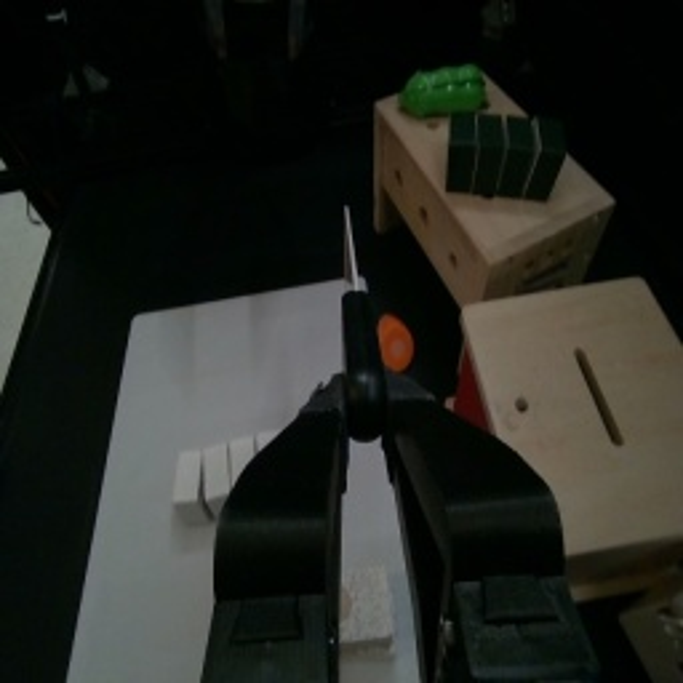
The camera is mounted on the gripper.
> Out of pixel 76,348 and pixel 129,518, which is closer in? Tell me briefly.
Pixel 129,518, I think.
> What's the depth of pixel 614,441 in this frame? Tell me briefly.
It's 25.0 centimeters away.
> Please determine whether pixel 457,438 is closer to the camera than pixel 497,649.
No
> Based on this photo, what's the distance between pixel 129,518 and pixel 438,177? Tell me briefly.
Roughly 35.2 centimeters in a straight line.
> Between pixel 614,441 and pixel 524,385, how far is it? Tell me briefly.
I get 5.7 centimeters.
